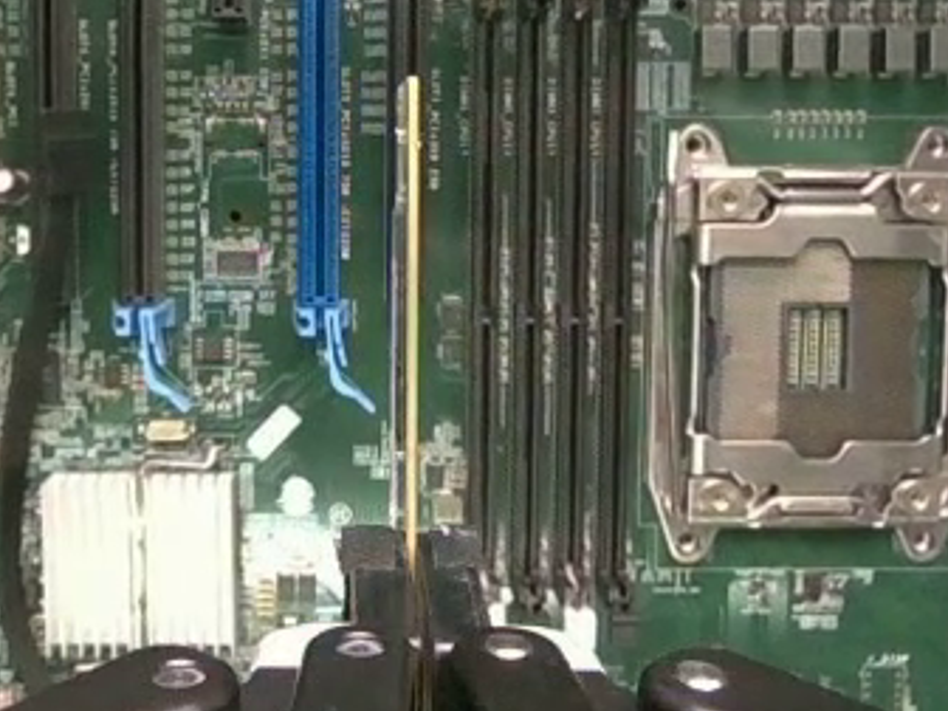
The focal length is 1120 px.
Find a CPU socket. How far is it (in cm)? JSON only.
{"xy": [813, 314], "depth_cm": 25.8}
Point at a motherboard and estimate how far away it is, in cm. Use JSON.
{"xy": [514, 150], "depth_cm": 25.6}
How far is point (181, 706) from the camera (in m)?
0.10
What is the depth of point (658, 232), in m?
0.25
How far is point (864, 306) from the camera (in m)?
0.26
